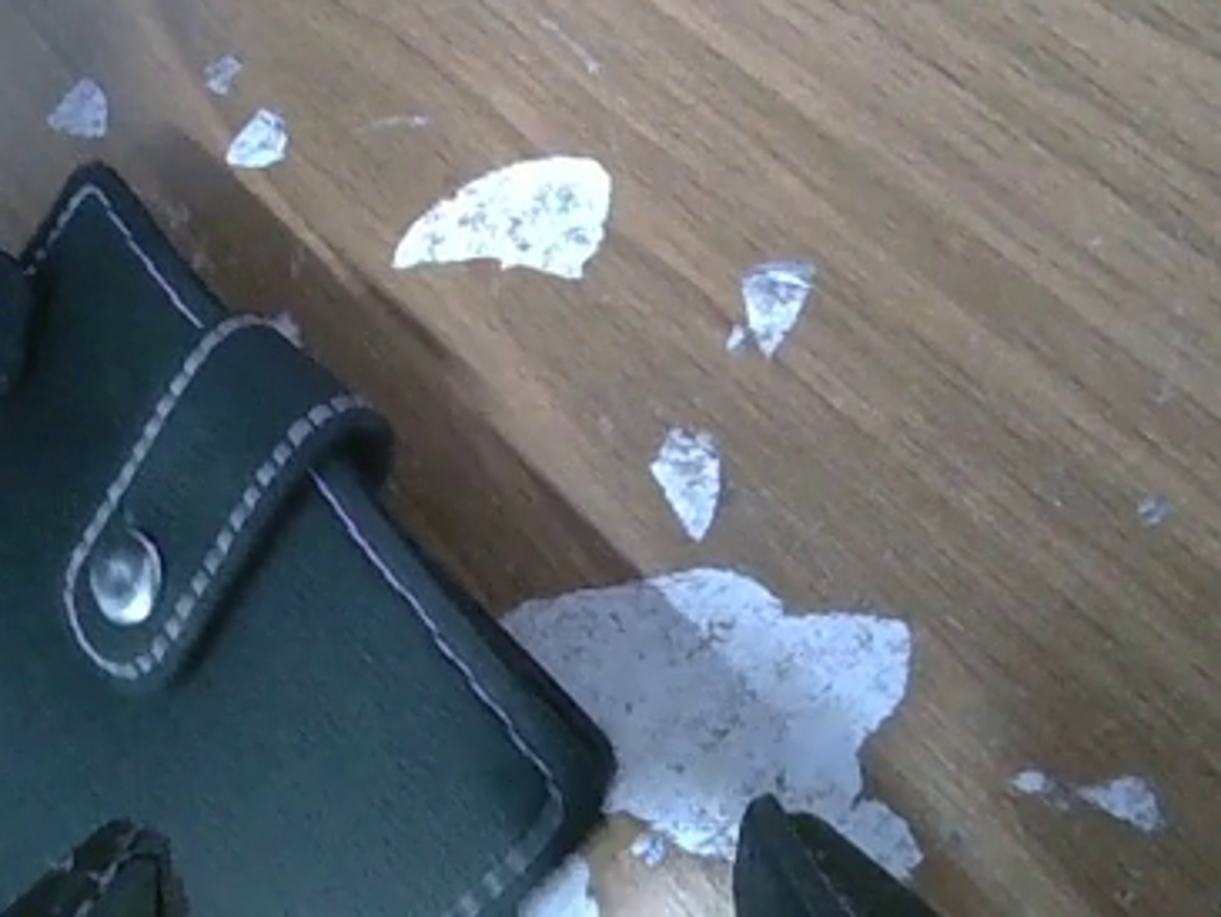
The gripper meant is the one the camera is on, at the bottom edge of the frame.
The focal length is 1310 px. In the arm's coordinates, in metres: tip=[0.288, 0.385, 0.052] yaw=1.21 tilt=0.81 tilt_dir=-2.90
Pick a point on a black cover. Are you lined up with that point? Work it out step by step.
Black cover: pixel (359, 768)
Where the gripper would land if lowered straight down: (665, 833)
Offset right in the image ≈ -0.023 m
Offset up in the image ≈ 0.007 m
Image right, in the arm's axes = (cos(yaw), sin(yaw)) = (cos(1.21), sin(1.21)) = (0.353, 0.936)
Image up, in the arm's axes = (-sin(yaw), cos(yaw)) = (-0.936, 0.353)
Move = offset right × image right + offset up × image up = -0.023 × (0.353, 0.936) + 0.007 × (-0.936, 0.353) = (-0.015, -0.019) m
New position = tip + move = (0.288, 0.385) + (-0.015, -0.019) = (0.273, 0.366) m
Distance to move = √((-0.015)² + (-0.019)²) = 0.024 m
Lined up (within 0.02 m)? 0.024 ≥ 0.02, so no
